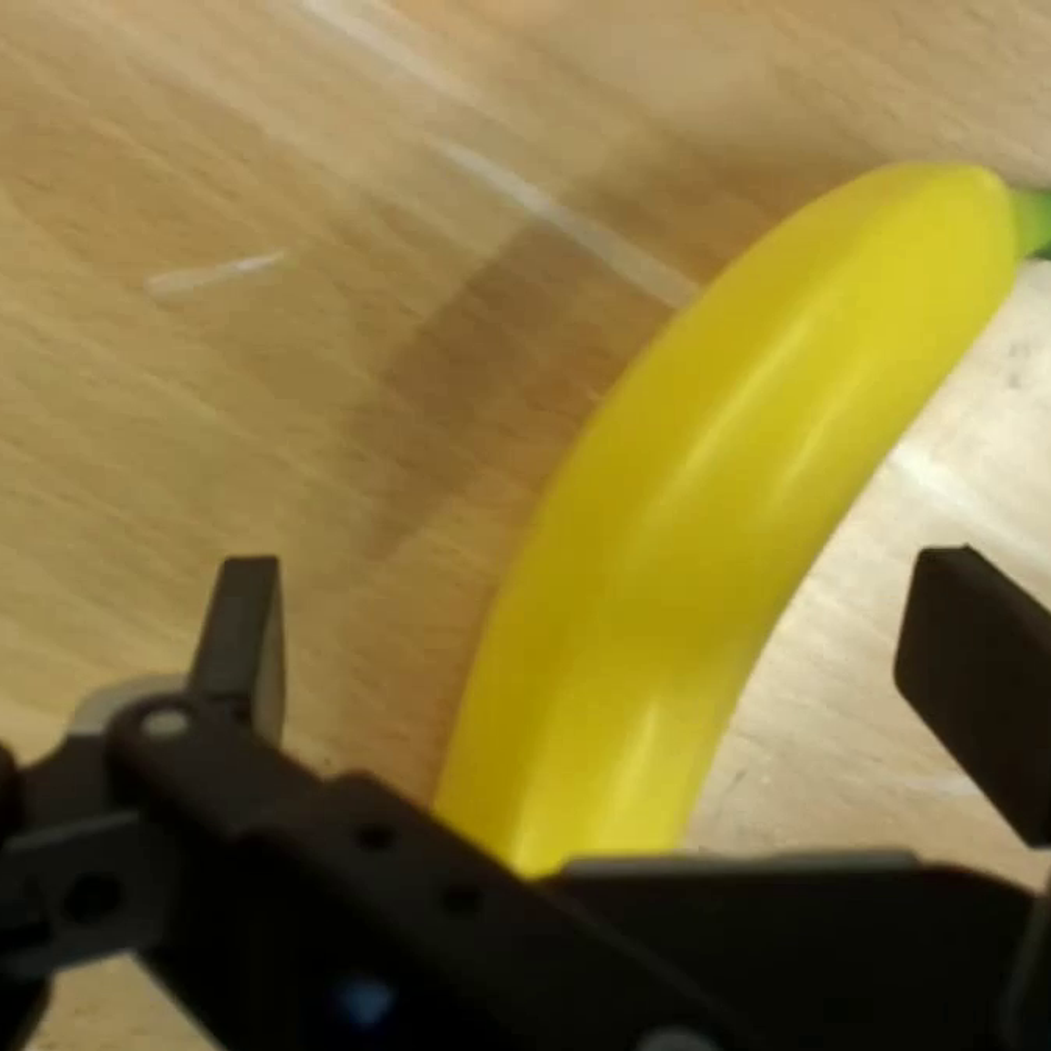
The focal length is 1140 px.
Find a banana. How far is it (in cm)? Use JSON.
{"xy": [674, 548], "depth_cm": 12.8}
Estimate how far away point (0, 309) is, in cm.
15.0
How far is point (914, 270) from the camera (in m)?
0.131
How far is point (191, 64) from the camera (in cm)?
14.7
